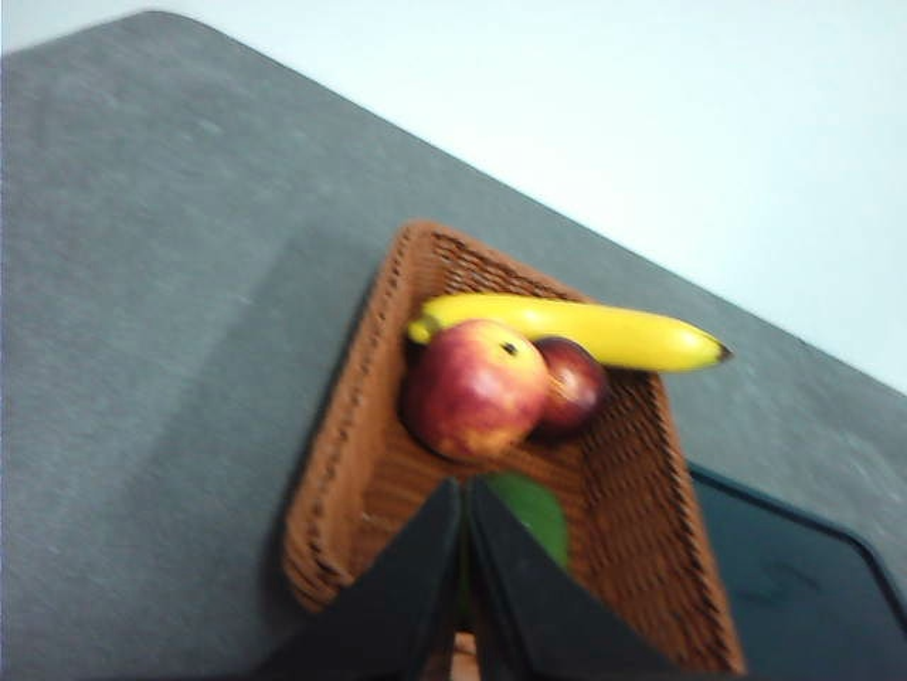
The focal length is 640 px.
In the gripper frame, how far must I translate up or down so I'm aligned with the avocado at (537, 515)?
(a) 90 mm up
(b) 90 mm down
b
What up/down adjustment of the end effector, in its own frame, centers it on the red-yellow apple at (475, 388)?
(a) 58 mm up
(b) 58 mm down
b
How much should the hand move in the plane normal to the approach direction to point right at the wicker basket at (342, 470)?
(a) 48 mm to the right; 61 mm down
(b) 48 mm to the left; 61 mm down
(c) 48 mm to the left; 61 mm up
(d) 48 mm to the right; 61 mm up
b
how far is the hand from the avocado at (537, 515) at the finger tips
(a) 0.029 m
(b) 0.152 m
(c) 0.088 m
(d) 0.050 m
b
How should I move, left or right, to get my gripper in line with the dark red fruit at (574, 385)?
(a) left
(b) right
b
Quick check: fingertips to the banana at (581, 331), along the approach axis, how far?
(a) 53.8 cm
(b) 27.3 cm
b
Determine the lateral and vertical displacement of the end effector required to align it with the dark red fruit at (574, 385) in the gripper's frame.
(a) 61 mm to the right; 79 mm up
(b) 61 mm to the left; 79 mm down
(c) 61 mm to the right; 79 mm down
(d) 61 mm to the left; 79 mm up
c
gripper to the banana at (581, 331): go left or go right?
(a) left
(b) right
b
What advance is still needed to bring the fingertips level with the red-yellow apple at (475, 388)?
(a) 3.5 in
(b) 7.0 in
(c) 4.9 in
b
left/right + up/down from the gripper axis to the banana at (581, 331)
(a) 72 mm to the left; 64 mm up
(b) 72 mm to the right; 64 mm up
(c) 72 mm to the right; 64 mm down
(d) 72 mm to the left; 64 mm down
c
